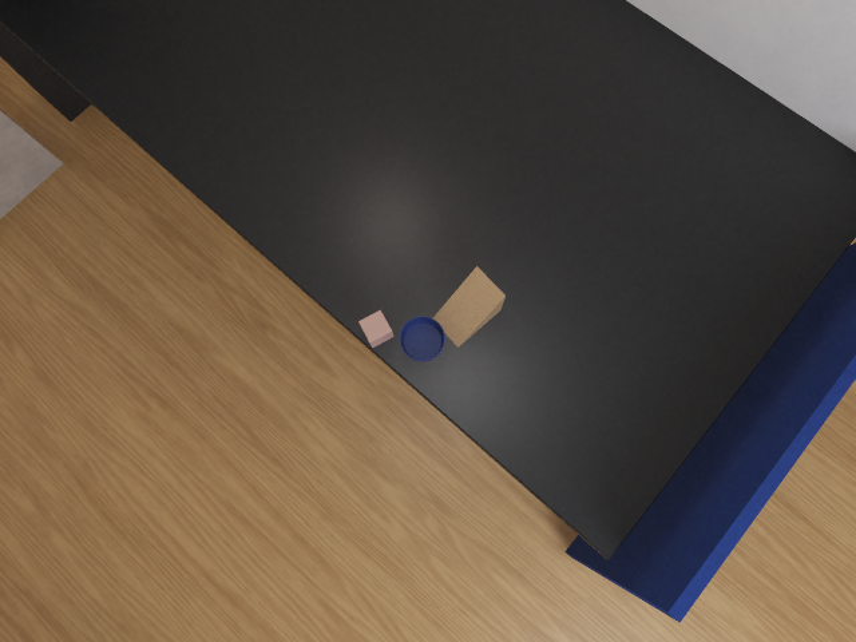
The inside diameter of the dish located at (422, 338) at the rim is 8 cm.
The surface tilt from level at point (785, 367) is 90°.
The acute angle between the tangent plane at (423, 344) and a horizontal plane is 0°.
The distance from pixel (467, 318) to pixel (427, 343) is 8 cm.
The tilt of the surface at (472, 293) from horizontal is 40°.
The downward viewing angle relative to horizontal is 75°.
